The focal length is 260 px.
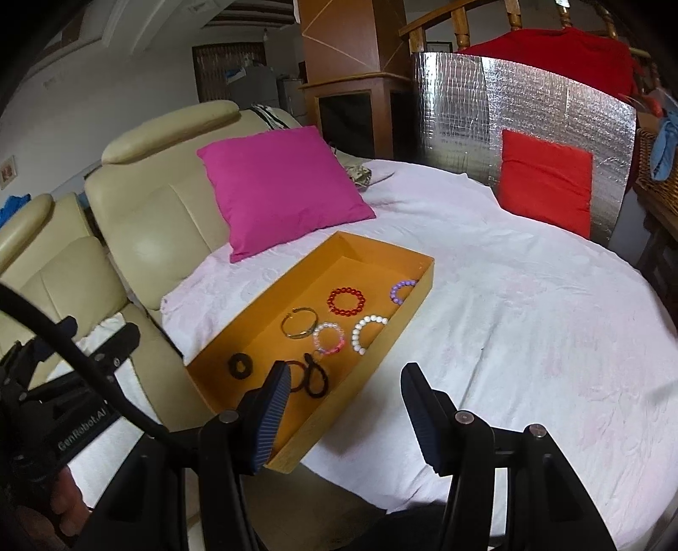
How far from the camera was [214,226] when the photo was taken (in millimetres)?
612

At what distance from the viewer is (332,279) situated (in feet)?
1.57

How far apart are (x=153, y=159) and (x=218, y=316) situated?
1.913 ft

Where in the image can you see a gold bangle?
[298,327]

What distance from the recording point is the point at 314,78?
86.0 centimetres

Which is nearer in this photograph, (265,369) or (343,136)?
(265,369)

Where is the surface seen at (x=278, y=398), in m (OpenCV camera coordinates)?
(-0.027, 0.041, 0.099)

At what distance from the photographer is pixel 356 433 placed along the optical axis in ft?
0.94

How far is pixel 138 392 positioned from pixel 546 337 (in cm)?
69.3

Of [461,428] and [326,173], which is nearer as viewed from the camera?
[461,428]

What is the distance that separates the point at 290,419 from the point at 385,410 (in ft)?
0.40

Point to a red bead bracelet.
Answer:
(346, 301)

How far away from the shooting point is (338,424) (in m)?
0.30

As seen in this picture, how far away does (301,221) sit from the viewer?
606 mm

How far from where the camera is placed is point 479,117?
31.07 inches

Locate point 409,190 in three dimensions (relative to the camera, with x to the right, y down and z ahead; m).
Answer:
(0.202, -0.328, 0.727)

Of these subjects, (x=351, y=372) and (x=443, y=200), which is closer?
(x=351, y=372)

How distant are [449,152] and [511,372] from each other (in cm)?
107.0

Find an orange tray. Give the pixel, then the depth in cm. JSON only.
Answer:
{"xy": [407, 314], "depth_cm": 36.1}

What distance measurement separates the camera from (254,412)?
8.2 centimetres
